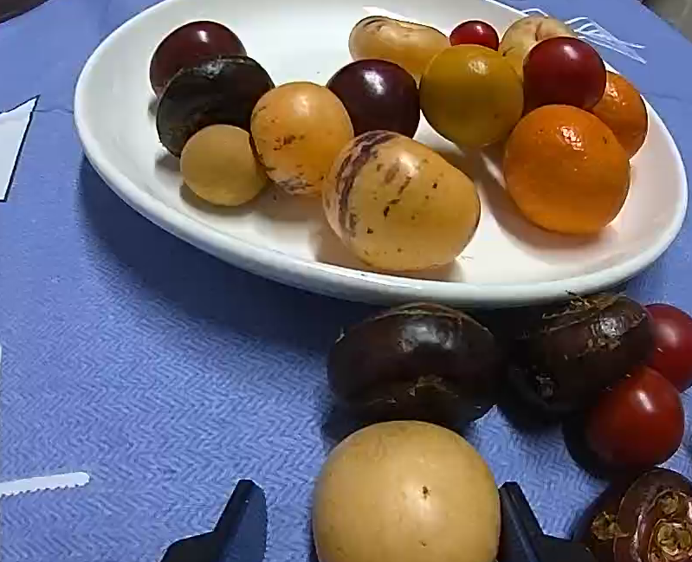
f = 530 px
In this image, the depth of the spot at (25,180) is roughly 197mm.
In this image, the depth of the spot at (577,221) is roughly 172mm.
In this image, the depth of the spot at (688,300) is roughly 187mm.
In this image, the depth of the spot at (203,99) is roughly 161mm.
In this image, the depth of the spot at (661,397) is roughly 122mm.
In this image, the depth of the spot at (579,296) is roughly 134mm.
